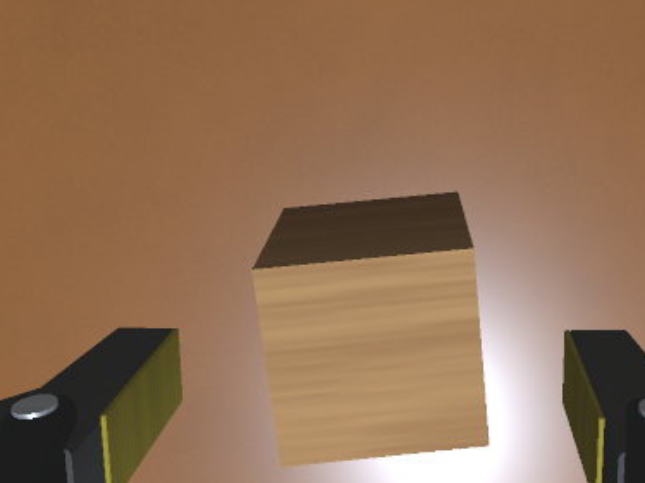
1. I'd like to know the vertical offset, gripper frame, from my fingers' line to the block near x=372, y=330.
up by 0.4cm
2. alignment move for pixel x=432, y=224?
right by 0.9cm and up by 1.7cm
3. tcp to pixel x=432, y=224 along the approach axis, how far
around 1.6cm
